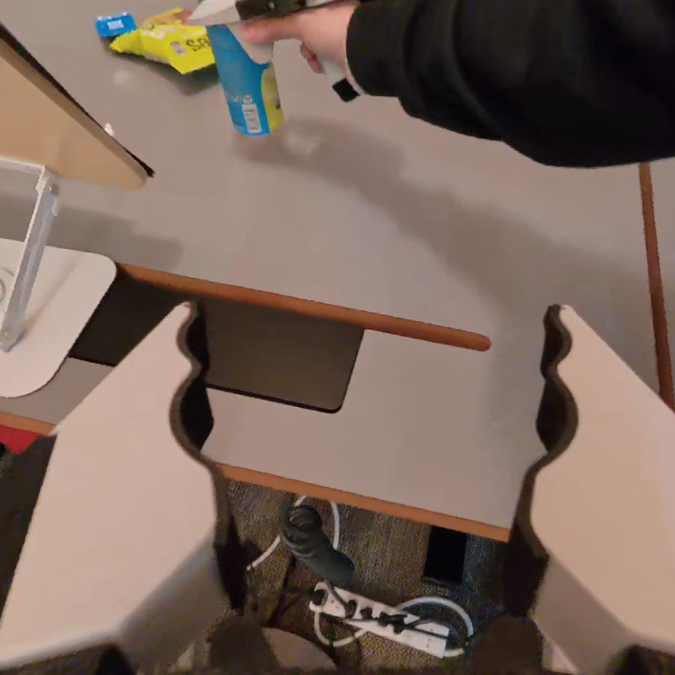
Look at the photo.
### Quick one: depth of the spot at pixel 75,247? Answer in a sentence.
That's 56.7 cm.

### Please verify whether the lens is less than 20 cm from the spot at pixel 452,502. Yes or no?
No

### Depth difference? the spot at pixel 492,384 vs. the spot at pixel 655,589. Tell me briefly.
39.1 cm, approximately.

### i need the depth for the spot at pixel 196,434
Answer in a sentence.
I'd estimate 10.3 cm.

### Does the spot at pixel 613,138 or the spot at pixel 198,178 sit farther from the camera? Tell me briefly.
The spot at pixel 198,178, I'd say.

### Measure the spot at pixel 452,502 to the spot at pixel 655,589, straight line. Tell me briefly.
34.8 cm or so.

